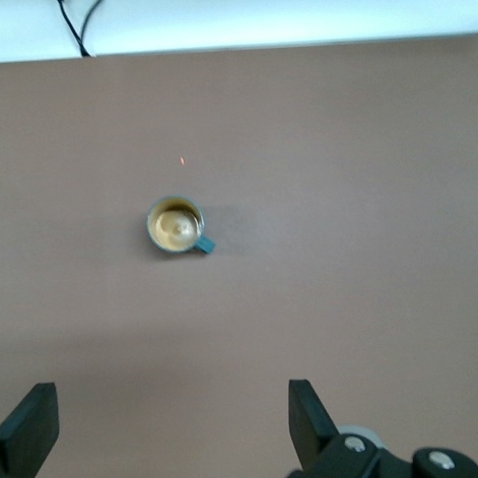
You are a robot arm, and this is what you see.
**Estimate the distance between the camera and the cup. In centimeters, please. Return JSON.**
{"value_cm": 64.5}

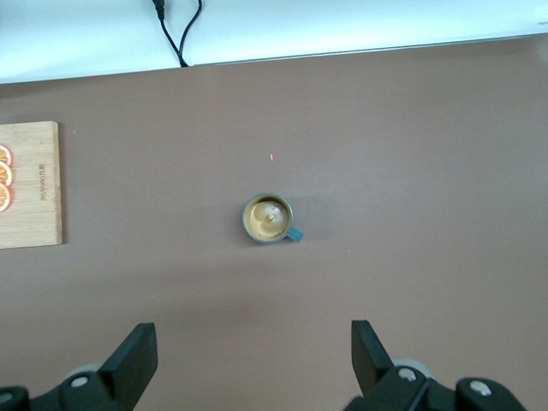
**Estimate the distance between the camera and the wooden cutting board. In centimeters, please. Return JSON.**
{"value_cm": 61.5}

